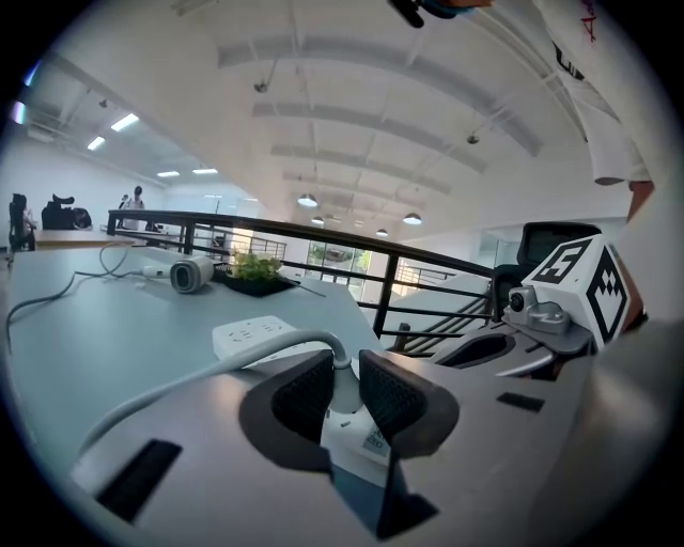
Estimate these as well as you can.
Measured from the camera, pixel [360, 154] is 379.5 cm away.
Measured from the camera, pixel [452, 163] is 312.4 cm away.
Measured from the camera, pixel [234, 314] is 24.7 cm away.
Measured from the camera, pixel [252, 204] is 488.7 cm away.
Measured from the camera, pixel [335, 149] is 372.2 cm away.
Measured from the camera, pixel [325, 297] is 48.0 cm away.
